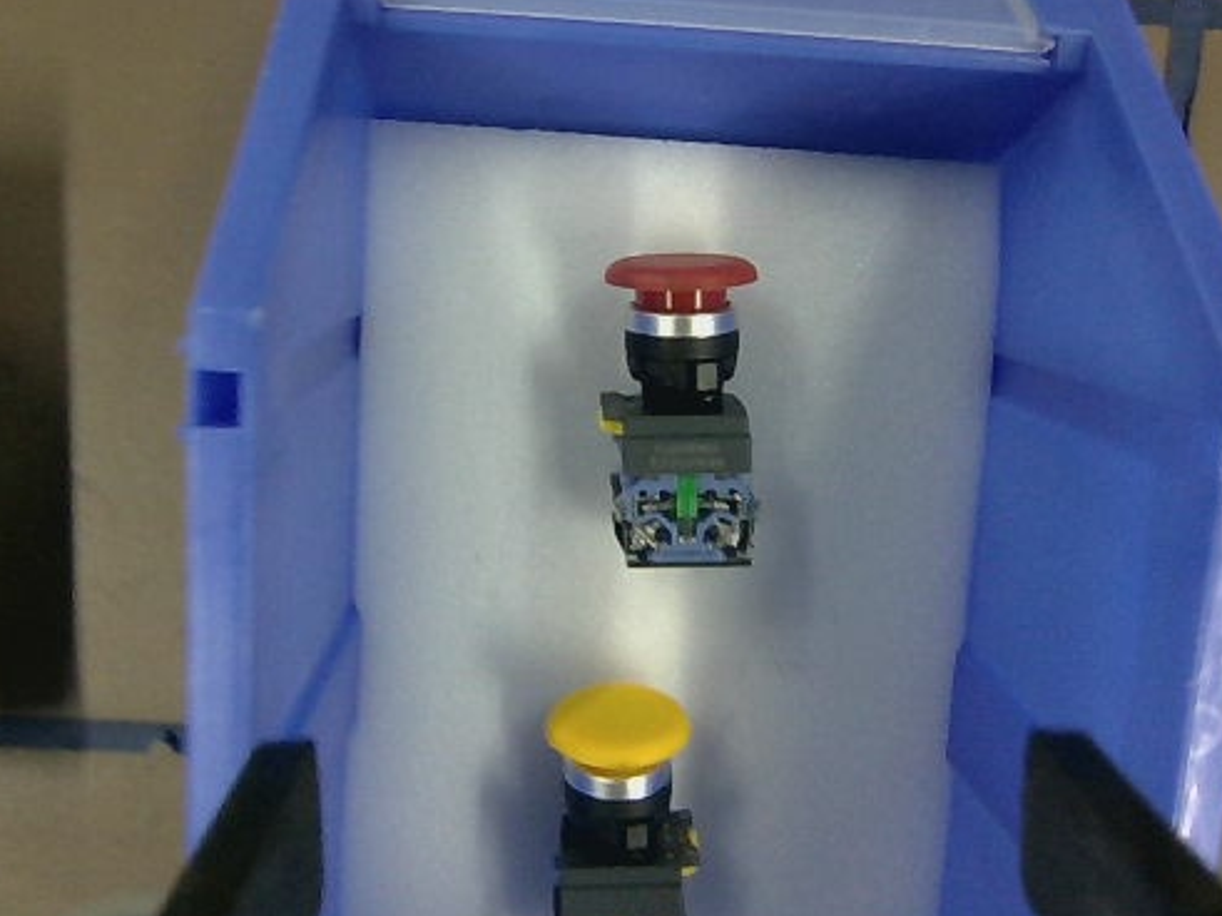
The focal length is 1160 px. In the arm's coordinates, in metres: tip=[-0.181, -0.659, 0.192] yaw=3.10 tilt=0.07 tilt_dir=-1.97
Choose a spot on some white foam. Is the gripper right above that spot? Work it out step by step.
White foam: at (805, 658)
Spot straight below the gripper: (615, 550)
Gap right in the picture: about 0.055 m
Gap up in the picture: about -0.040 m
Picture right, in the arm's axes = (cos(yaw), sin(yaw)) = (cos(3.10), sin(3.10)) = (-0.999, 0.042)
Picture up, in the arm's axes = (-sin(yaw), cos(yaw)) = (-0.042, -0.999)
Move = gap right * picture right + gap up * picture up = 0.055 * (-0.999, 0.042) + (-0.040) * (-0.042, -0.999) = (-0.053, 0.042) m
Target = tip + move = (-0.181, -0.659) + (-0.053, 0.042) = (-0.234, -0.617) m
Length of the move = sqrt((-0.053)^2 + 0.042^2) = 0.068 m
Lined up (within 0.02 m)? 0.068 >= 0.02, so no
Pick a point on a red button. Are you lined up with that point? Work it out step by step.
Red button: at (665, 282)
Spot straight below the gripper: (615, 550)
Gap right in the picture: about 0.013 m
Gap up in the picture: about 0.068 m
Picture right, in the arm's axes = (cos(yaw), sin(yaw)) = (cos(3.10), sin(3.10)) = (-0.999, 0.042)
Picture up, in the arm's axes = (-sin(yaw), cos(yaw)) = (-0.042, -0.999)
Move = gap right * picture right + gap up * picture up = 0.013 * (-0.999, 0.042) + 0.068 * (-0.042, -0.999) = (-0.016, -0.067) m
Target = tip + move = (-0.181, -0.659) + (-0.016, -0.067) = (-0.197, -0.726) m
Length of the move = sqrt((-0.016)^2 + (-0.067)^2) = 0.069 m
Lined up (within 0.02 m)? 0.069 >= 0.02, so no
